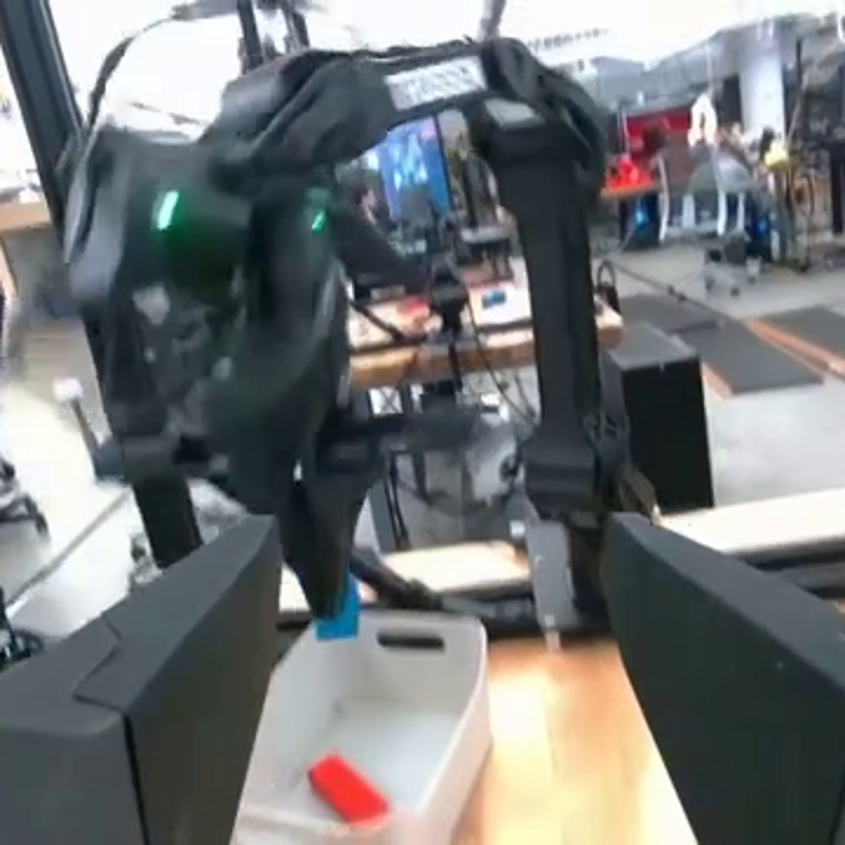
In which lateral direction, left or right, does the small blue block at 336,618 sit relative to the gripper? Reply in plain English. To grasp the small blue block at 336,618, the jaws have to slide left.
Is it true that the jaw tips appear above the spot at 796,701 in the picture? Yes.
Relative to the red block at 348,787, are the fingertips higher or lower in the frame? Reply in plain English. In the frame, the fingertips appear higher than the red block at 348,787.
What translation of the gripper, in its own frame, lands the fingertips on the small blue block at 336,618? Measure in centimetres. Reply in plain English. In gripper coordinates, the offset from the fingertips to the small blue block at 336,618 is 3.8 centimetres to the left, 20.2 centimetres down and 26.4 centimetres forward.
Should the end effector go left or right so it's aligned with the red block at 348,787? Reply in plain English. With the gripper as reference, the red block at 348,787 sits to the left.
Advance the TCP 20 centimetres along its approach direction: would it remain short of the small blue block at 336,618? yes
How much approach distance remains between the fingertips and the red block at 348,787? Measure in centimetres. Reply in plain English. Looking down the gripper's axis, the fingertips are behind the red block at 348,787 by 28.0 centimetres.
